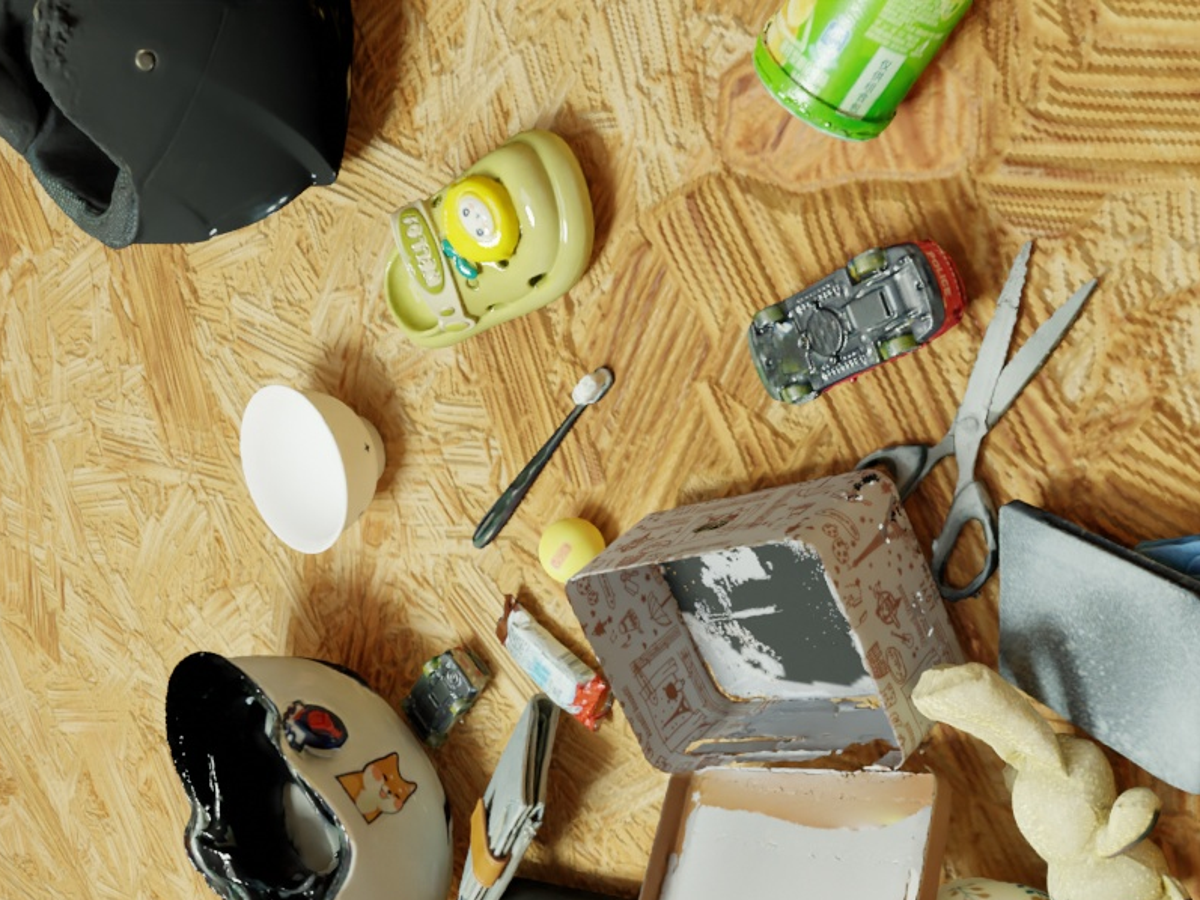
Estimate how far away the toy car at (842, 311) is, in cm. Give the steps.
Edge pixels: (754, 365), (955, 269)
Physical size parallel to the image plane: about 10.6 cm
Size in pixels = sqrt((955 - 754)^2 + (365 - 269)^2) = 223 px
Focal length: about 1380 px
Distance = focal length * physical size / size in pixels = 1380 * 10.6 / 223 = 65.6 cm
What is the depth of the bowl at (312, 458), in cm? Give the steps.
Edge pixels: (312, 391), (312, 554)
Physical size parallel to the image plane: about 11.4 cm
Size in pixels = 554 - 391 = 163 px
Distance = focal length * physical size / size in pixels = 1380 * 11.4 / 163 = 96.5 cm
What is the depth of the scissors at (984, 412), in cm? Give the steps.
Edge pixels: (1084, 283), (972, 597)
Physical size parallel to the image plane: about 15.7 cm
Size in pixels = sqrt((1084 - 972)^2 + (597 - 283)^2) = 333 px
Distance = focal length * physical size / size in pixels = 1380 * 15.7 / 333 = 65.1 cm
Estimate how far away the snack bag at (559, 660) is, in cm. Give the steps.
Edge pixels: (500, 618), (609, 717)
Physical size parallel to the image plane: about 9.5 cm
Size in pixels = sqrt((609 - 500)^2 + (717 - 618)^2) = 147 px
Distance = focal length * physical size / size in pixels = 1380 * 9.5 / 147 = 89.2 cm
